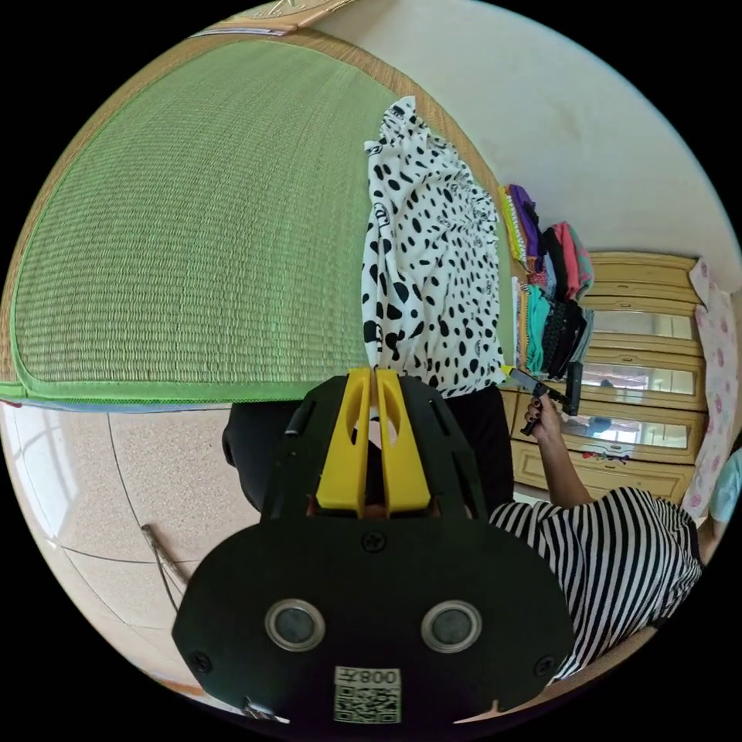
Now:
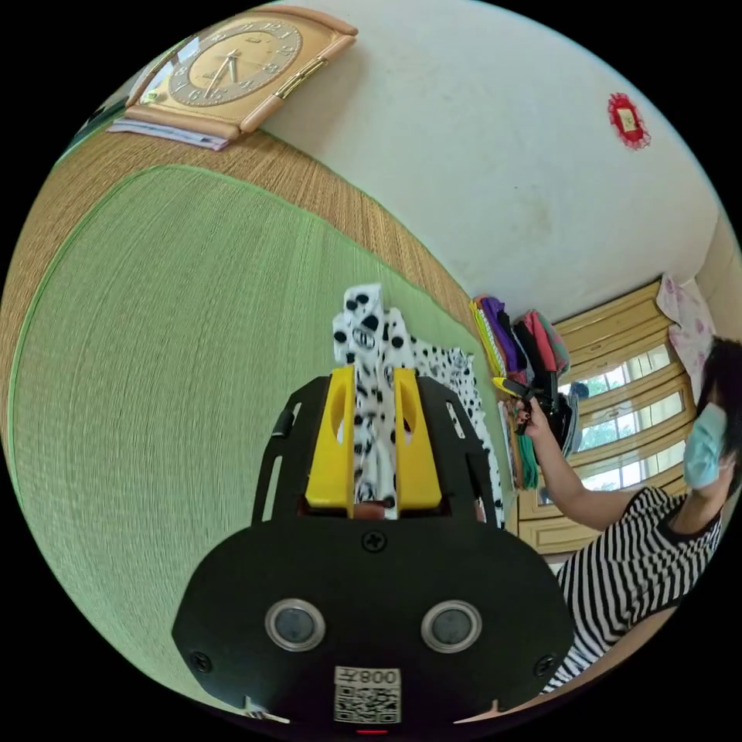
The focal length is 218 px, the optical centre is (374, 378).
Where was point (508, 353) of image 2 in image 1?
[531, 238]
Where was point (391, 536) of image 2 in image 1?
on the gripper
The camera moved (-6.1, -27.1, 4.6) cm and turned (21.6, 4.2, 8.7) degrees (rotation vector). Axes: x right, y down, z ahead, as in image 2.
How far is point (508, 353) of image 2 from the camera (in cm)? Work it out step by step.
In image 1: (531, 238)
Lens distortion: too large to triangulate
Depth by eye ≈ 83.2 cm
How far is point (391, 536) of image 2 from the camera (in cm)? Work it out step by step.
In image 1: it moves with the camera, so can't triangulate
Depth by eye ≈ 4.8 cm
